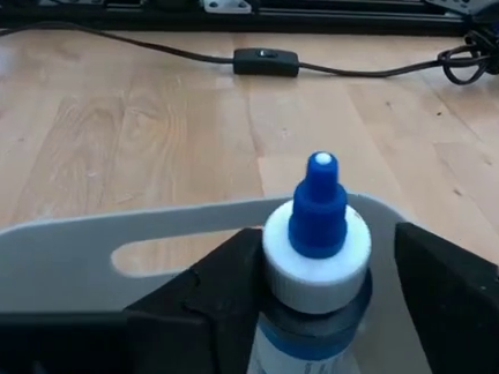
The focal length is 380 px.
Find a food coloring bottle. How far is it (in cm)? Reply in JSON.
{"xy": [317, 234], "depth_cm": 8.8}
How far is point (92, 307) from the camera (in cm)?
12.8
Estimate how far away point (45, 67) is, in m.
0.317
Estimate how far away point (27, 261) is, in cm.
11.0
